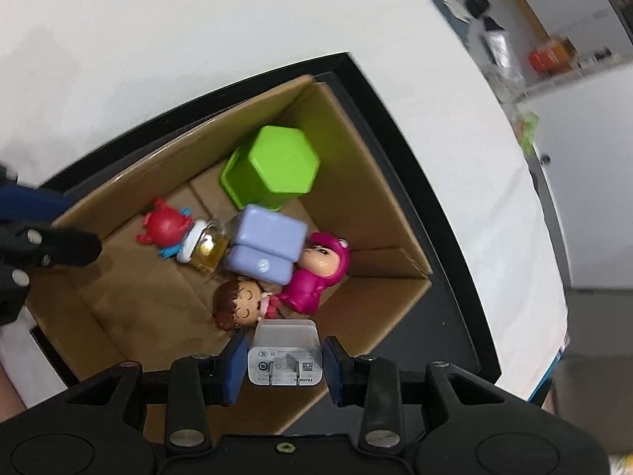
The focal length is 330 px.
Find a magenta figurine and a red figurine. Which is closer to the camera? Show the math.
Magenta figurine: pixel (324, 262), depth ≈ 22.7 cm
Red figurine: pixel (165, 224), depth ≈ 19.6 cm
Comparison: 19.6 < 22.7
Closer: red figurine
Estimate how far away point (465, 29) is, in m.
1.021
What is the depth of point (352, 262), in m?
0.251
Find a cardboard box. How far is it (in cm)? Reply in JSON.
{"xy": [133, 305], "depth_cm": 20.9}
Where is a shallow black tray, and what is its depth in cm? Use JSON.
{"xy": [445, 327], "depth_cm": 32.8}
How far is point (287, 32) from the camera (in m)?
0.270
